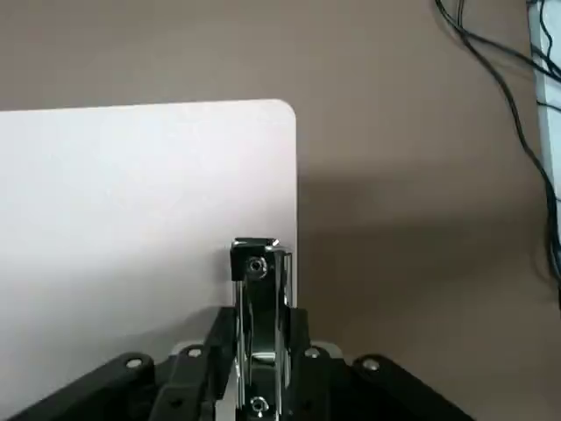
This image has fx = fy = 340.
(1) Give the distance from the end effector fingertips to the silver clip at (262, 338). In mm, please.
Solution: 13 millimetres.
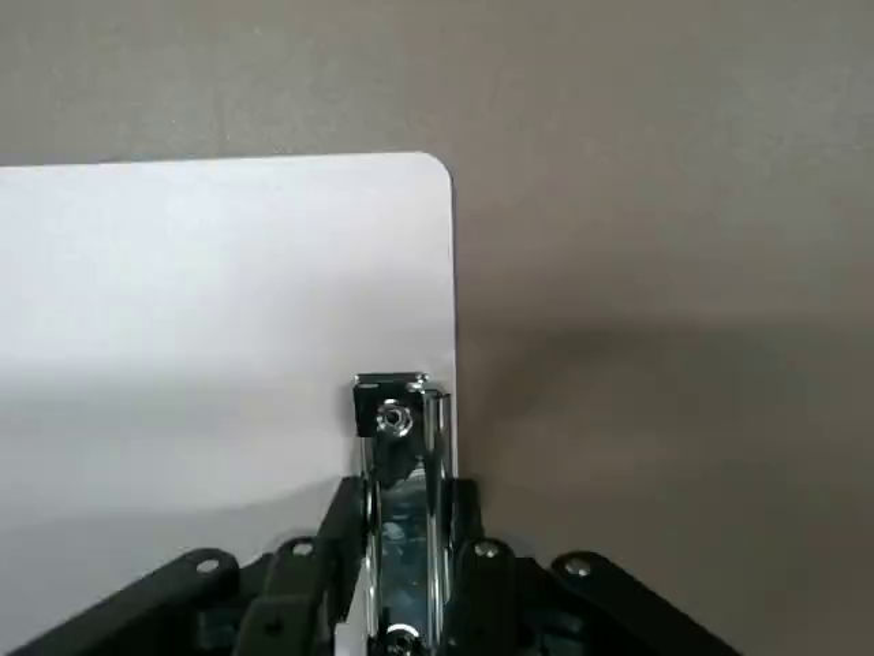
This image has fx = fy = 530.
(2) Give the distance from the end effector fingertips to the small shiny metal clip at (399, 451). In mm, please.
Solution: 22 millimetres.
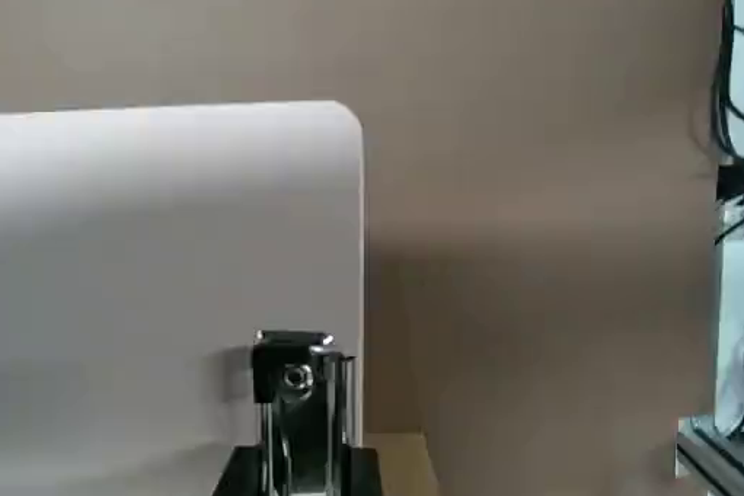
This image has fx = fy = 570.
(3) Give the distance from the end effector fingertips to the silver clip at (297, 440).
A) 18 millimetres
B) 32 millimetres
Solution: A) 18 millimetres
